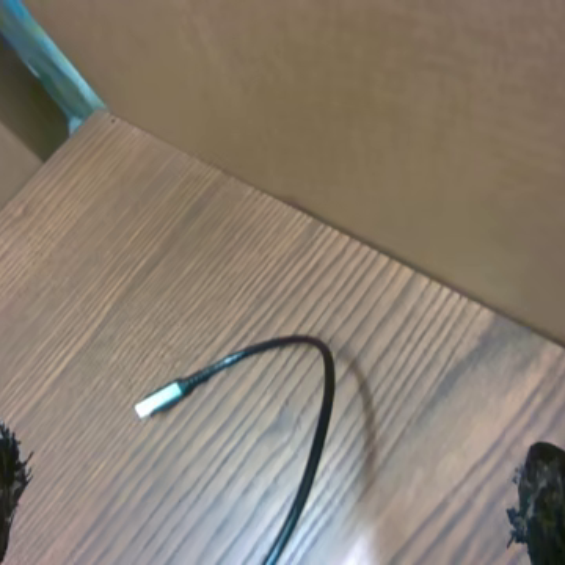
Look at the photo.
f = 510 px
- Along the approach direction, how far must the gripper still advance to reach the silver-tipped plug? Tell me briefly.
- Around 6.9 in to go.
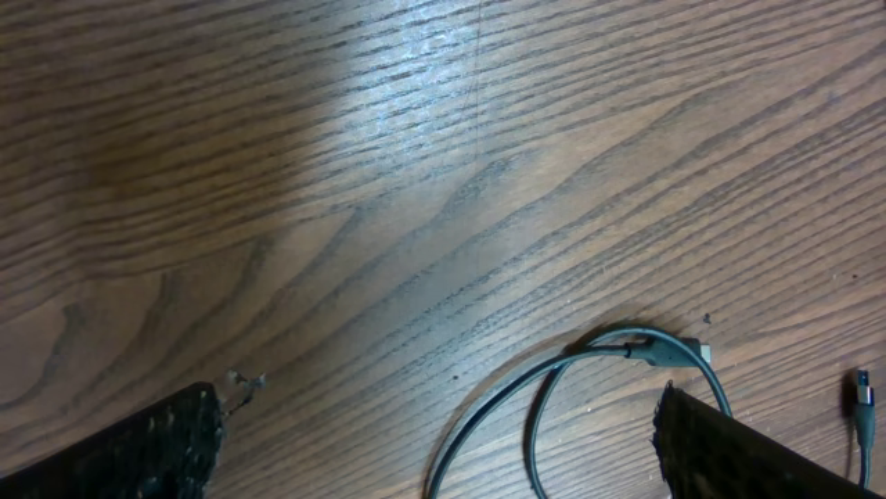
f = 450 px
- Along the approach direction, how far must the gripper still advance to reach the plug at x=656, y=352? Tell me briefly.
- Around 3.4 in to go.
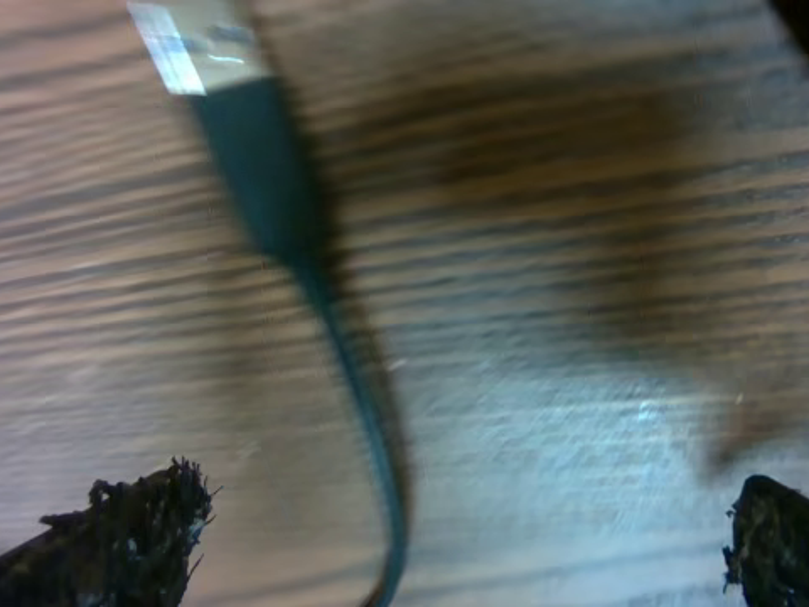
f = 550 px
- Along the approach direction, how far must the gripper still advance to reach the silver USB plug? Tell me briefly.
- Around 1.0 in to go.
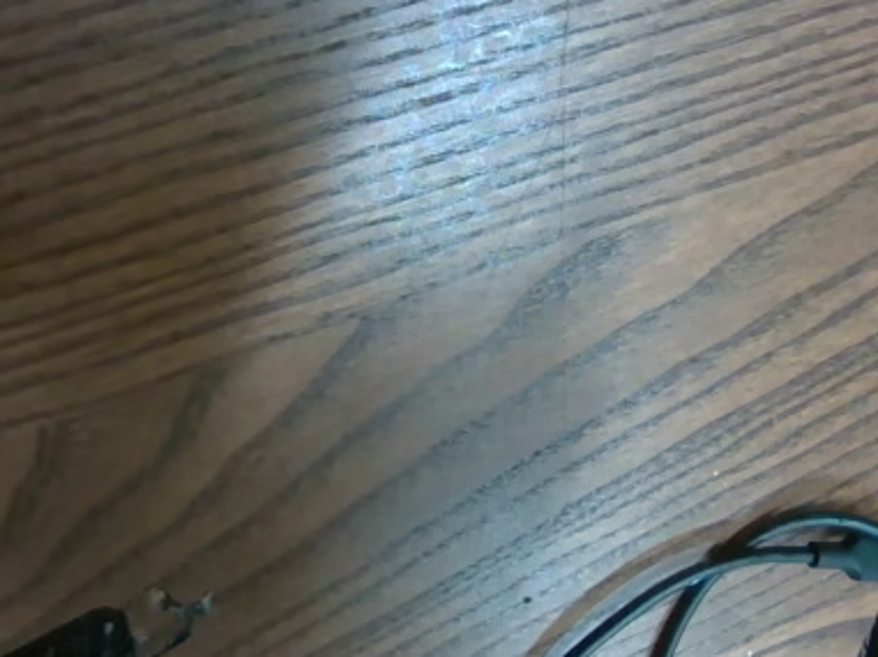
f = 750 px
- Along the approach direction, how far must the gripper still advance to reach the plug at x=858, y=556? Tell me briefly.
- Around 3.4 in to go.
